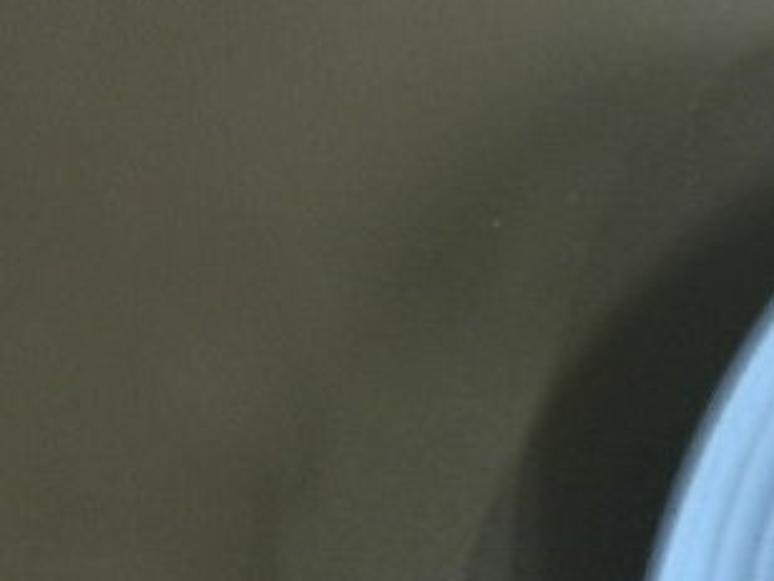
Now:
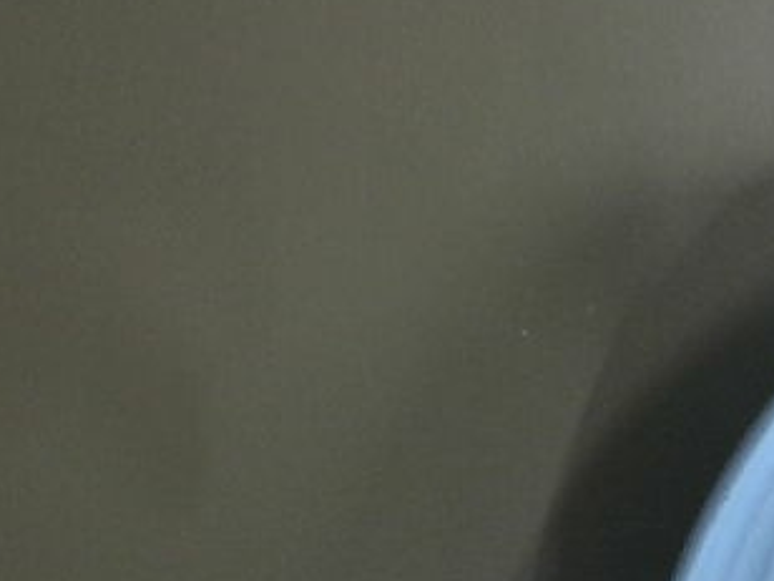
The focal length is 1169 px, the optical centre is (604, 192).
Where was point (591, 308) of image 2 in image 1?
[573, 195]
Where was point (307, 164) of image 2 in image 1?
[242, 31]
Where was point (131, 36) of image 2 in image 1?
out of view
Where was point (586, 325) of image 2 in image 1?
[568, 215]
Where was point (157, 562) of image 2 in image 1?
[82, 486]
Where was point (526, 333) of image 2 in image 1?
[499, 223]
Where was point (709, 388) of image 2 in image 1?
[709, 285]
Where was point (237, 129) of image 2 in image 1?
out of view
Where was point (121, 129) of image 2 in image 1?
out of view
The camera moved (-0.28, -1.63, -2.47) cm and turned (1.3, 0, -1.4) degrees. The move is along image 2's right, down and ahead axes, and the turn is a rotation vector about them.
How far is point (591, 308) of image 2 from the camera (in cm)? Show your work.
Match in image 1: (573, 195)
Lens distortion: small
Corrected for the turn = (573, 195) rotated by (-1.3, 0, 1.4) degrees = (573, 221)
Parallax in y = 221 − 308 = -87 px
Pixels from centre = 221 − 192 = 29 px
Depth = (focal length × move down − pixels from centre × move ahead) / parallax = (1169 × (-1.63) − 29 × (-2.47)) / (-87) = (-1905.47 − (-71.63)) / (-87) = -1833.84 / (-87) = 21.1 cm
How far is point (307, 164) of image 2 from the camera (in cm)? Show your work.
Match in image 1: (242, 31)
Lens distortion: small
Corrected for the turn = (242, 31) rotated by (-1.3, 0, 1.4) degrees = (247, 49)
Parallax in y = 49 − 164 = -115 px
Pixels from centre = 49 − 192 = -143 px
Depth = (focal length × move down − pixels from centre × move ahead) / parallax = (1169 × (-1.63) − (-143) × (-2.47)) / (-115) = (-1905.47 − 353.21) / (-115) = -2258.68 / (-115) = 19.6 cm
